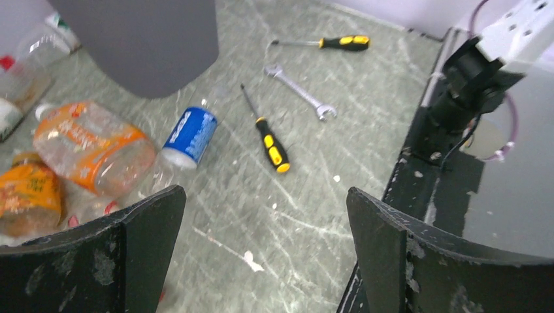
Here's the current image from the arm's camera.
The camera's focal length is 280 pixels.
Input: checking depth order, the wrench or the screwdriver at [276, 152] nearer the camera?
Output: The screwdriver
Input: To grasp the bottle at [95, 149], what opening width is needed (mm)?
Output: Around 109 millimeters
Input: From this photo, how wide is the blue label (mm)?
Output: Around 51 millimeters
